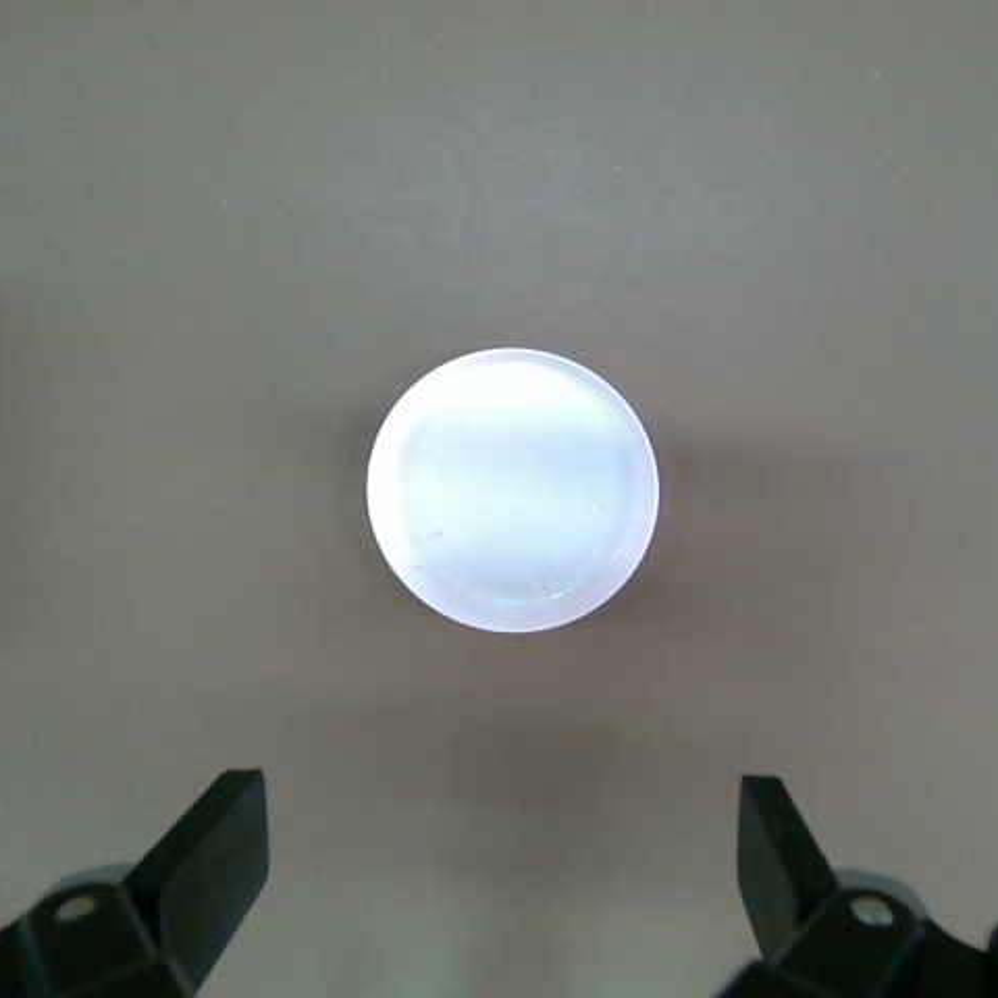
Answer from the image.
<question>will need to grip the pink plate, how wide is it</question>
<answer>Roughly 7.3 inches.</answer>
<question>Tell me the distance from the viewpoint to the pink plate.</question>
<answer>Roughly 20.6 inches.</answer>
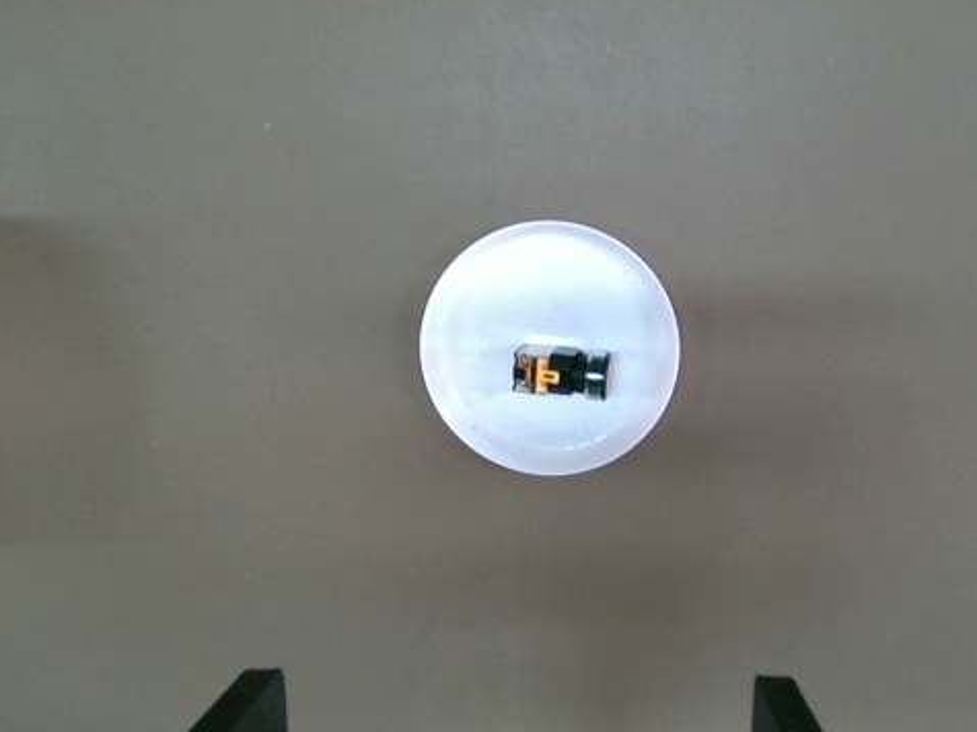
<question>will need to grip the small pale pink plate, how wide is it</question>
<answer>Roughly 7.3 inches.</answer>
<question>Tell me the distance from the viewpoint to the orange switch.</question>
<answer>Roughly 21.6 inches.</answer>
